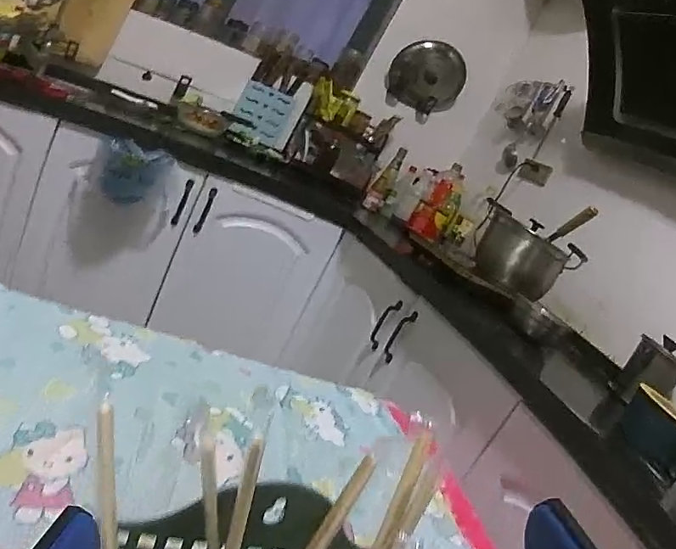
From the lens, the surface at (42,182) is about 116 cm away.
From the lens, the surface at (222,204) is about 134 cm away.
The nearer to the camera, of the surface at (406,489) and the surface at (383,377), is the surface at (406,489).
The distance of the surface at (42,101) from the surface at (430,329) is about 105 cm.
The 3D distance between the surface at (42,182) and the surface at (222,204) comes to 48 cm.
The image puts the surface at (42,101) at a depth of 109 cm.
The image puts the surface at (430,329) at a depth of 102 cm.
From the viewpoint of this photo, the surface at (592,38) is 132 cm away.
